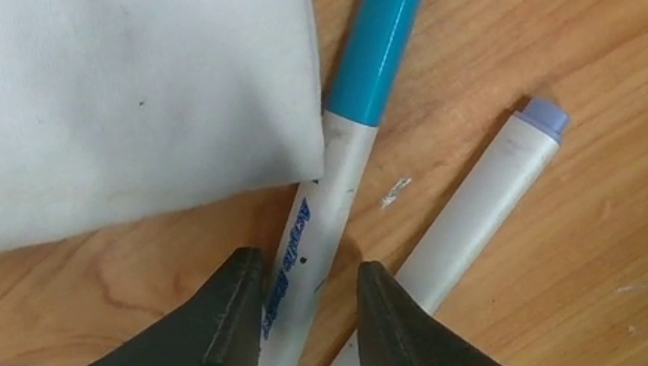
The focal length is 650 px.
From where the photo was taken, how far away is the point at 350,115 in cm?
13.8

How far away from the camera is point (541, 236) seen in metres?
0.159

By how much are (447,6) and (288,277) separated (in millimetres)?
70

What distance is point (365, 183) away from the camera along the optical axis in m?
0.150

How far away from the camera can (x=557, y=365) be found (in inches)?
6.60

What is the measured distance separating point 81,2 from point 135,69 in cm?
1.4

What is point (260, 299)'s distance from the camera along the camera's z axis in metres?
0.108

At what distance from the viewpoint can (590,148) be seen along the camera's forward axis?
0.508 ft

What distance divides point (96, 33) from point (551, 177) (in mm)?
107

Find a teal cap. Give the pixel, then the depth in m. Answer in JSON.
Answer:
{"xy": [375, 54], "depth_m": 0.135}

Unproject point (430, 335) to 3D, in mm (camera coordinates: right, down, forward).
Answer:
(16, 22, 95)

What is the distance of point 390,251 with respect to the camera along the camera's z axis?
15.5 centimetres

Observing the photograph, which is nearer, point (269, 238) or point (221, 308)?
point (221, 308)

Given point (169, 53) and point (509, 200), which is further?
point (509, 200)

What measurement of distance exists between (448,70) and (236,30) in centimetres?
5.6

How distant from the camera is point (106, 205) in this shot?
0.121 metres

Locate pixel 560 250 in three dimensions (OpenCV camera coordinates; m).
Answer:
(0.059, 0.017, 0.160)
